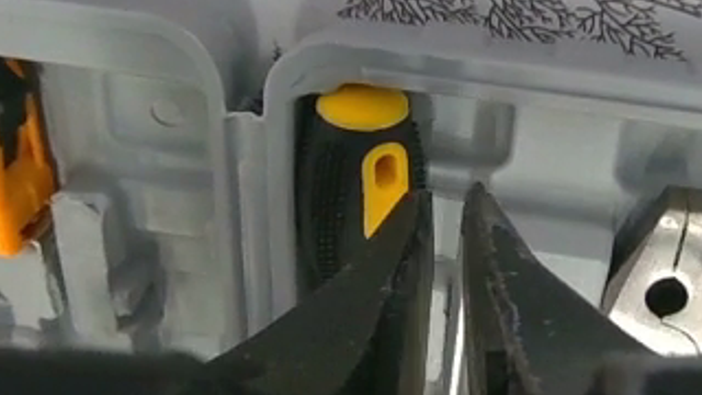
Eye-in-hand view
(1) How far left or right of the fingertips is the case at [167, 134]?
Solution: 0.063m to the left
(2) Distance from the jaw tips to the case along the approach axis?
Solution: approx. 0.037m
